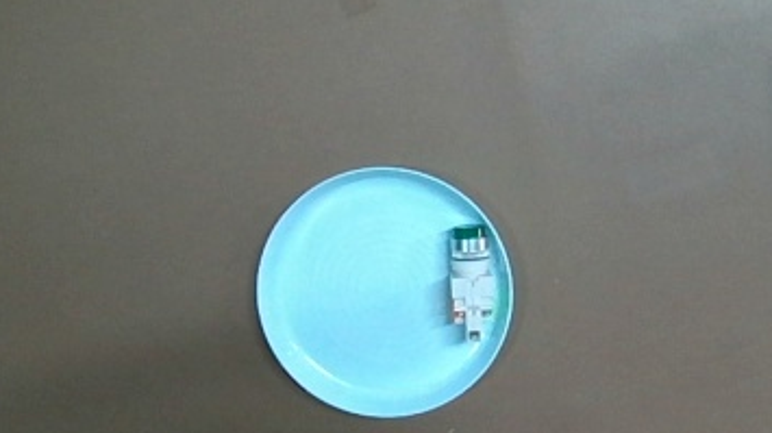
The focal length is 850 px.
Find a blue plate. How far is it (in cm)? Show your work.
Location: (355, 262)
Endpoints: (257, 292), (512, 292)
Size in the image = 512 − 257 = 255 px
Real size ≈ 18.5 cm
Distance = focal length × real size / size in the image = 850 × 18.5 / 255 = 61.7 cm
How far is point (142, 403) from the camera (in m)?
0.635
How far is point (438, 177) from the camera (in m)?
0.612
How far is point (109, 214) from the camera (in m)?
0.614
